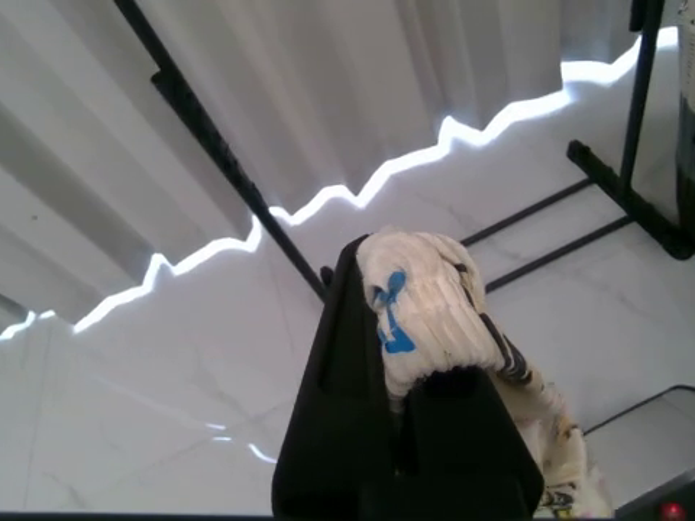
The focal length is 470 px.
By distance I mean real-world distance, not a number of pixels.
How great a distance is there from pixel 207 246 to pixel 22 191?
0.49m

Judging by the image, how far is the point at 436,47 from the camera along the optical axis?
4.001 feet

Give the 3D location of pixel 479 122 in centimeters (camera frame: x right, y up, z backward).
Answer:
(37.8, 39.5, -135.5)

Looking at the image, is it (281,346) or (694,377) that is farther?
(281,346)

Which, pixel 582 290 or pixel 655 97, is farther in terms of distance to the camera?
pixel 655 97

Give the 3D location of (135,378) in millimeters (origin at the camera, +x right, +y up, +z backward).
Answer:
(-576, -321, -1263)

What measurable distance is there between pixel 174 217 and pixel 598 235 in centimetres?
109.0

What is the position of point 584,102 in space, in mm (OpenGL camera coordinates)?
(658, 442, -1322)

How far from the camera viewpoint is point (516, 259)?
1.13 m

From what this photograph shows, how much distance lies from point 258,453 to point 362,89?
0.94 metres

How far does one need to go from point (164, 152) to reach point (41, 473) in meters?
0.89

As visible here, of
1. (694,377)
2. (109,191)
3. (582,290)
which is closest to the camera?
(694,377)

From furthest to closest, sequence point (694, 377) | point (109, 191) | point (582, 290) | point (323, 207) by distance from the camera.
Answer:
point (323, 207) > point (109, 191) > point (582, 290) > point (694, 377)

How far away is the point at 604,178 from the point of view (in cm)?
114.9

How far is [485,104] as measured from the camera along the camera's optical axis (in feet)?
4.36

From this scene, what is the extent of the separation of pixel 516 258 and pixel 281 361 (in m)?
0.62

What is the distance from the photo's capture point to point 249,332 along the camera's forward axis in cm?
124.1

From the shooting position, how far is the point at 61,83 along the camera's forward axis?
0.99 metres

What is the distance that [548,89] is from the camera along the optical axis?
1351 mm

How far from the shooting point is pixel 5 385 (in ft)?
4.52

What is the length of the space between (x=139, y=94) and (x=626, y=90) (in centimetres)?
125.9

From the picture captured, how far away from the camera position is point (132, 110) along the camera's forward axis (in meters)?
1.07
